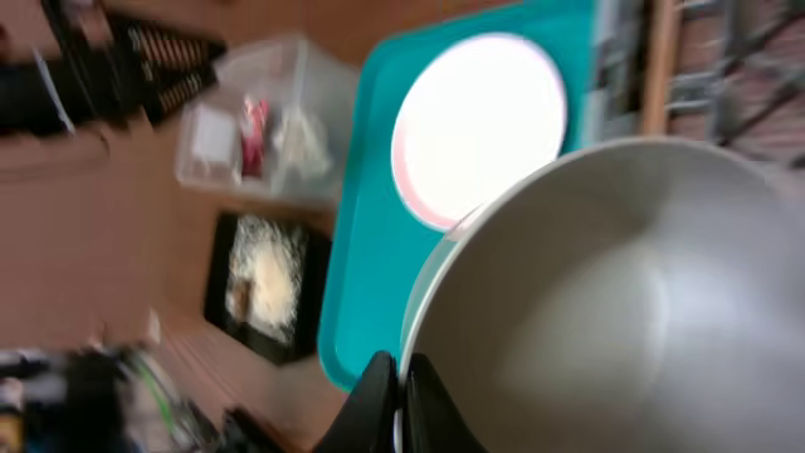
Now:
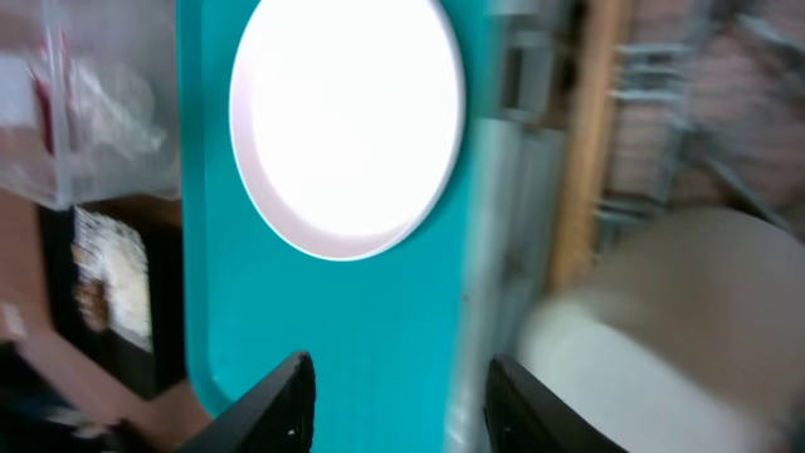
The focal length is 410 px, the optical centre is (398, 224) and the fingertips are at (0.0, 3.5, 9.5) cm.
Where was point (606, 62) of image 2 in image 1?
[662, 78]
